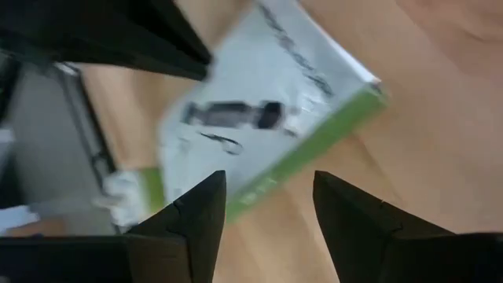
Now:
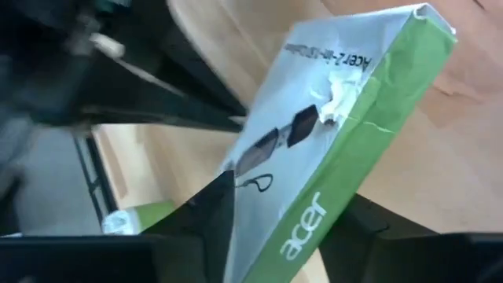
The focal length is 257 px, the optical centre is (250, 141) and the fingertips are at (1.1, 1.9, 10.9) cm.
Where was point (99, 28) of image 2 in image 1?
out of view
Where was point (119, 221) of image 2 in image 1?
[121, 181]
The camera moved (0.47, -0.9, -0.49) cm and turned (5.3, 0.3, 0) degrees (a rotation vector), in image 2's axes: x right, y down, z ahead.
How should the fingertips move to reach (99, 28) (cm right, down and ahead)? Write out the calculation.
Same point in image 1: out of view, so can't triangulate
Estimated depth ≈ 10.1 cm
Right of the camera = (x - centre x) * depth / focal length = (99 - 250) * 10.1 / 257 = -5.9 cm
Down from the camera = (y - centre y) * depth / focal length = (28 - 141) * 10.1 / 257 = -4.4 cm
Offset = (right, down, depth) - fingertips = (-5.9, -4.4, 10.1) - (1.1, 1.9, 10.9) = (-7.0, -6.3, -0.8) cm
Would closing now pinch that exact spot? no
